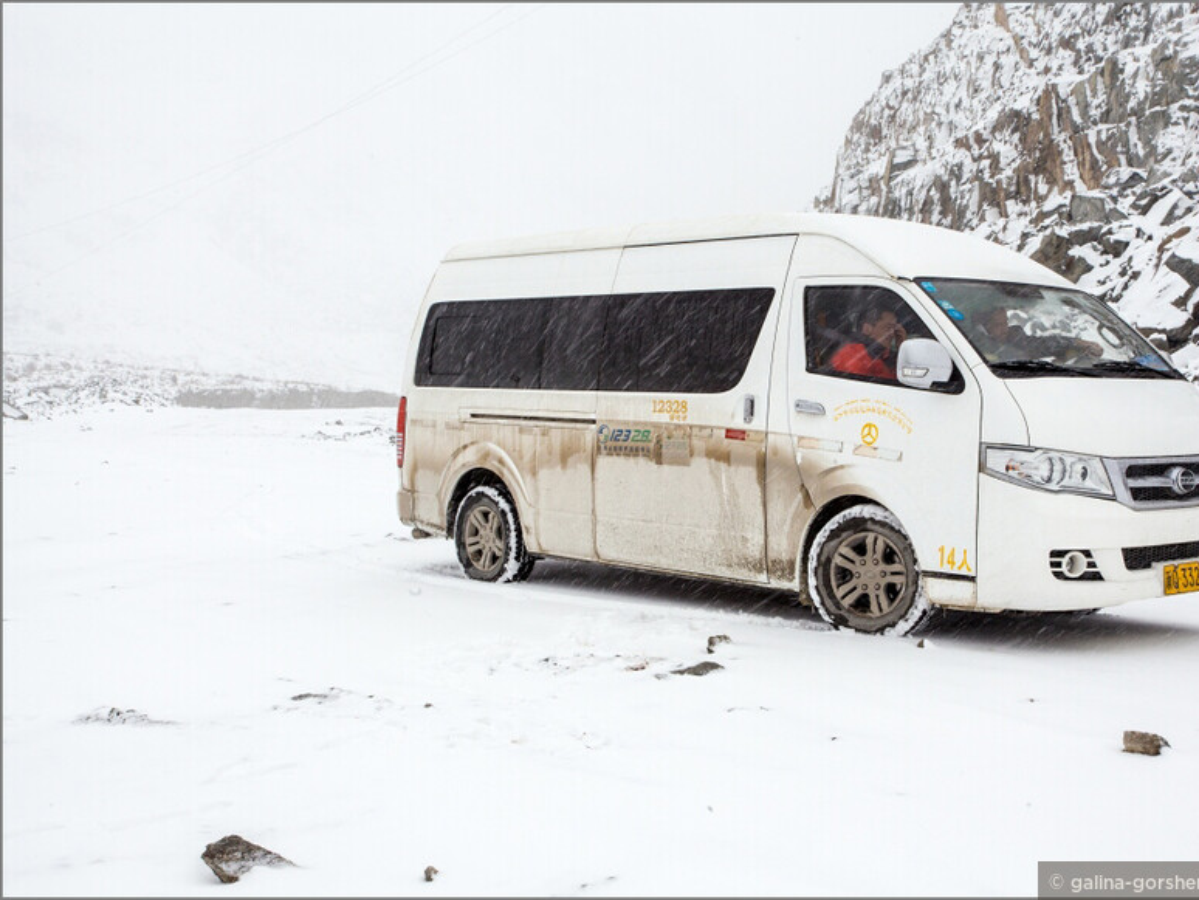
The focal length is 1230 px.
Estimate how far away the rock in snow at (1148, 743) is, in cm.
465.2
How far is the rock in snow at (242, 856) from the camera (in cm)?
354.1
